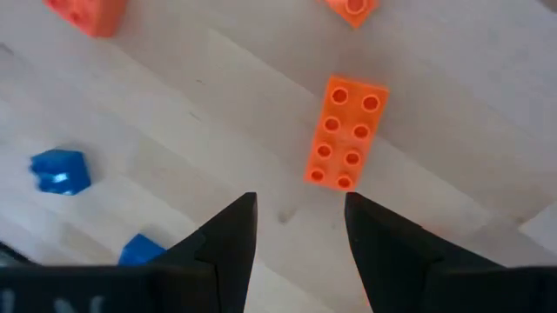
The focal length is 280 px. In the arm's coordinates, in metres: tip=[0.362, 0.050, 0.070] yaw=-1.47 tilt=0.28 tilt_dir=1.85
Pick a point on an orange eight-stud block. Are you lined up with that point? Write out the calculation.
Orange eight-stud block: at (345, 131)
Where the gripper would land: (324, 148)
Error right in the image: about 0.010 m
Error up in the image: about 0.011 m
Image right, in the arm's axes = (cos(yaw), sin(yaw)) = (cos(-1.47), sin(-1.47)) = (0.101, -0.995)
Image up, in the arm's axes = (-sin(yaw), cos(yaw)) = (0.995, 0.101)
Move = error right * image right + error up * image up = 0.010 * (0.101, -0.995) + 0.011 * (0.995, 0.101) = (0.012, -0.009) m
Goal = tip + move = (0.362, 0.050) + (0.012, -0.009) = (0.374, 0.041) m
Distance to move = sqrt(0.012^2 + (-0.009)^2) = 0.015 m
Lined up (within 0.02 m)? 0.015 < 0.02, so yes
